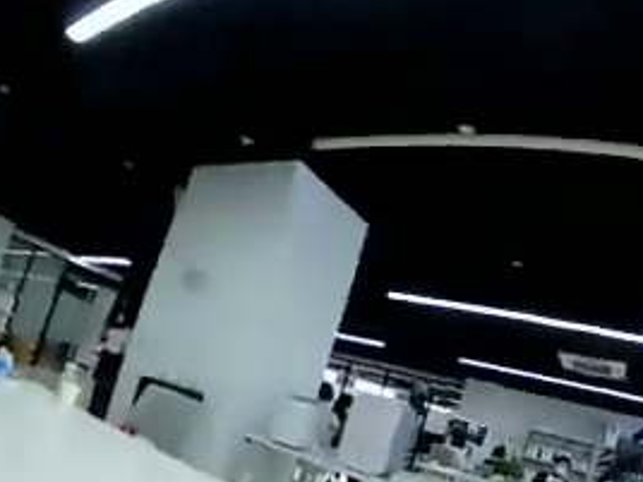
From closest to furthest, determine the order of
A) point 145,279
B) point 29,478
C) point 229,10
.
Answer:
point 29,478
point 229,10
point 145,279

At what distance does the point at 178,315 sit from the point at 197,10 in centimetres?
205.7

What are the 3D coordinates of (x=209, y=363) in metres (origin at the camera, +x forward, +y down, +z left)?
(3.092, 0.770, 0.709)

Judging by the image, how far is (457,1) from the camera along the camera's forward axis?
6.692ft

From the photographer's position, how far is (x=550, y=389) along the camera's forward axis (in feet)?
15.97

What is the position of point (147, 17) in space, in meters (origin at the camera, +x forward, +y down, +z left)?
(2.618, -1.342, 0.957)

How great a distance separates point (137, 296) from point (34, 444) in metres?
3.25

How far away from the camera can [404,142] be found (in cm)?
298.2

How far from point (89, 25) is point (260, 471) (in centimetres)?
297.6

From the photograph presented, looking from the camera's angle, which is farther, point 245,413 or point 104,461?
point 245,413

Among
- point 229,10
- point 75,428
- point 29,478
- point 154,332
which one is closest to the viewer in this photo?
point 29,478

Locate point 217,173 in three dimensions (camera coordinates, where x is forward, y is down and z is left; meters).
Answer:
(3.950, -0.550, 0.814)

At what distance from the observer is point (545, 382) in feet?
16.06

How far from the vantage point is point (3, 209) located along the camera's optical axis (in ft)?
16.59

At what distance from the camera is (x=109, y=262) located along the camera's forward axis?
185.78 inches

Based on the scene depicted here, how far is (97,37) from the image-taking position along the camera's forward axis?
2839 millimetres

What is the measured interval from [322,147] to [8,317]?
12.912ft

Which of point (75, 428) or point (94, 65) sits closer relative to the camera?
point (75, 428)

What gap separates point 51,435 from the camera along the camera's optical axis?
101.3 cm

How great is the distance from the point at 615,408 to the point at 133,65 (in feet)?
18.67

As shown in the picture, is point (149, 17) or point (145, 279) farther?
point (145, 279)

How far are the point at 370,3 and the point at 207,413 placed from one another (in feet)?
8.14

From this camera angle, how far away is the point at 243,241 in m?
3.44
